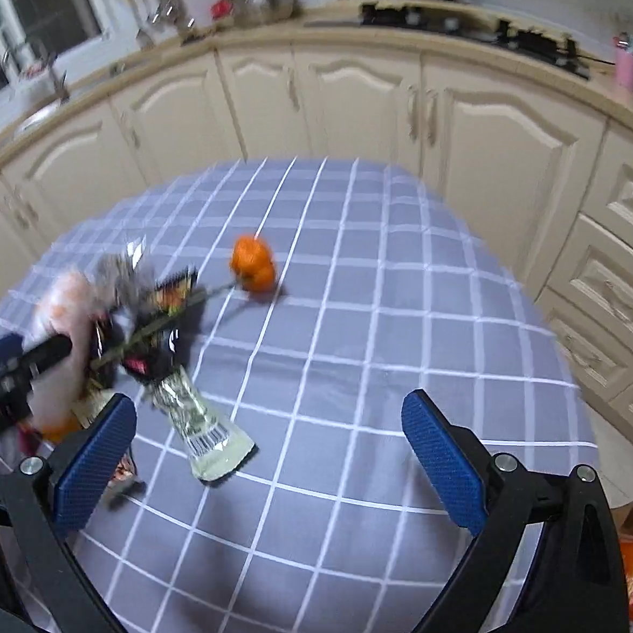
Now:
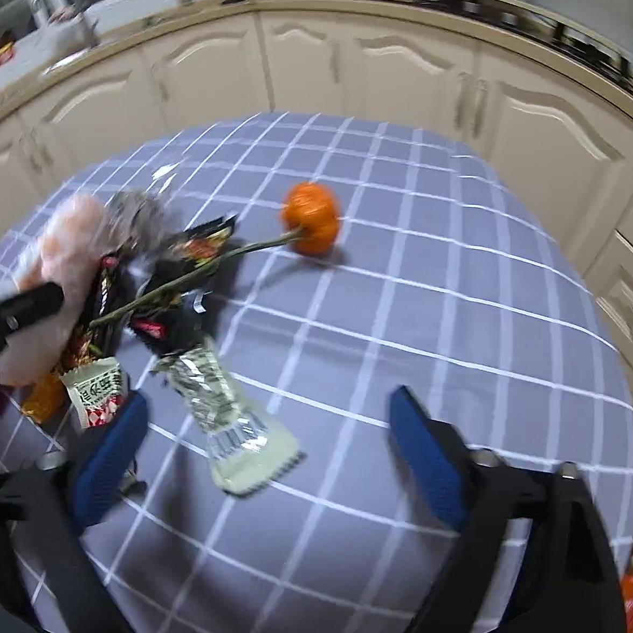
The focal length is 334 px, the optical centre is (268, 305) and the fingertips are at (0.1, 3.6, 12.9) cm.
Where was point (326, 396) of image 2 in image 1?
[274, 404]
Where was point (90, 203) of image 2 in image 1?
[79, 272]
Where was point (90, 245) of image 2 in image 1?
[87, 309]
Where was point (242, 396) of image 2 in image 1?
[210, 409]
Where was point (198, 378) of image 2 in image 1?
[175, 398]
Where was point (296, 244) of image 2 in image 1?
[244, 286]
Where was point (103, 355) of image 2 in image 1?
[104, 388]
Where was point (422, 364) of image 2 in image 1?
[352, 371]
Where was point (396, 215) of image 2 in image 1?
[333, 246]
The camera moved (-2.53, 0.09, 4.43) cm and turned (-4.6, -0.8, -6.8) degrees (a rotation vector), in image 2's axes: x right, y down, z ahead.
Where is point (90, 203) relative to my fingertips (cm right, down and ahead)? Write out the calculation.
In image 1: (79, 272)
Lens distortion: too large to triangulate
Depth ≈ 16.0 cm
Right of the camera ≈ -9.9 cm
Down from the camera ≈ -5.6 cm
Offset = (right, down, depth) - fingertips = (-9.9, -5.6, 16.0) - (0.1, 3.6, 12.9) = (-10.0, -9.2, 3.1) cm
Between the fingers? no
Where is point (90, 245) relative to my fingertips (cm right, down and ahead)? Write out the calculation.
In image 1: (87, 309)
Lens distortion: too large to triangulate
Depth ≈ 15.6 cm
Right of the camera ≈ -9.4 cm
Down from the camera ≈ -3.2 cm
Offset = (right, down, depth) - fingertips = (-9.4, -3.2, 15.6) - (0.1, 3.6, 12.9) = (-9.5, -6.8, 2.7) cm
Between the fingers? no
